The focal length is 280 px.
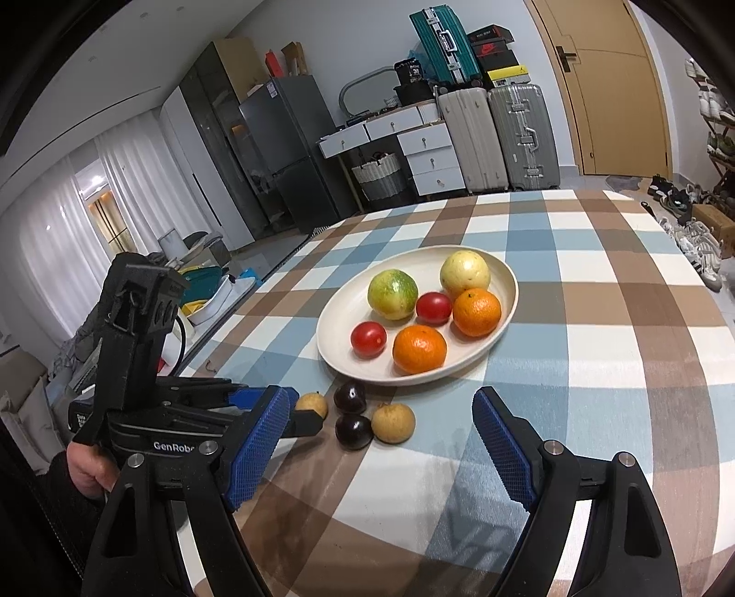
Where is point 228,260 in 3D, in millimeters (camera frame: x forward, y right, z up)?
(2173, -1326, 503)

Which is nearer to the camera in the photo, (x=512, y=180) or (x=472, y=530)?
(x=472, y=530)

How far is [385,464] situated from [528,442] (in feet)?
0.528

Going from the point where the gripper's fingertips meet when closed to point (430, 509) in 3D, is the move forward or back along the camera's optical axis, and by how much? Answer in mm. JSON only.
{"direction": "forward", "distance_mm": 36}

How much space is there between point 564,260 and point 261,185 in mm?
3909

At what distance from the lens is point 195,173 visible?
3.158 meters

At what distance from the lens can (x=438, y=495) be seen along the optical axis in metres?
0.171

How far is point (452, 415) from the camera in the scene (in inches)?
8.64

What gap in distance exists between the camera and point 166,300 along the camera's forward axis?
135 mm

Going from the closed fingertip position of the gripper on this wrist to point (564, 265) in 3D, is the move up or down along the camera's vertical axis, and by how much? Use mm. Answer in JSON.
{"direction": "up", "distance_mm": 104}

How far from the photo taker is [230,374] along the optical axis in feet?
1.245

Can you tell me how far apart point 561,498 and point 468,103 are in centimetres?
232.3

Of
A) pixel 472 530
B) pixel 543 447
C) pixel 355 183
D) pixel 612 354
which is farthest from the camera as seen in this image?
pixel 355 183

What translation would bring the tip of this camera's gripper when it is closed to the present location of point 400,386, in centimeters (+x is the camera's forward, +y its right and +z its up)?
(13.3, 1.7, -2.9)

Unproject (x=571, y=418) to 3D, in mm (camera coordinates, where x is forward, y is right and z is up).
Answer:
(174, 149, -79)

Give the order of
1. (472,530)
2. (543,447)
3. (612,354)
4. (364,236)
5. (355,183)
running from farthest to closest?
(355,183), (364,236), (612,354), (472,530), (543,447)

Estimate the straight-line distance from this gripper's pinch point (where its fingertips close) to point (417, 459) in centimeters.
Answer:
10.6

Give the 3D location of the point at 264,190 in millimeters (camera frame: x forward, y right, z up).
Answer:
(3327, -1587, 1735)

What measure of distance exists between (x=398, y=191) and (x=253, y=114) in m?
1.917

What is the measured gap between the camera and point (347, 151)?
2.499m

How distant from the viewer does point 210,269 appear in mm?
1009

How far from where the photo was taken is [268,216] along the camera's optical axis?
359.6 centimetres

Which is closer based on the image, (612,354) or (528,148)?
(612,354)

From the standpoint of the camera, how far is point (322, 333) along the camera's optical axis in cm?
32.6

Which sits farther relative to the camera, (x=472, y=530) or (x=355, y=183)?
(x=355, y=183)

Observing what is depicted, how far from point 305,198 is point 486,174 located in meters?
1.916

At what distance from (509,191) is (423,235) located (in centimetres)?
197.2
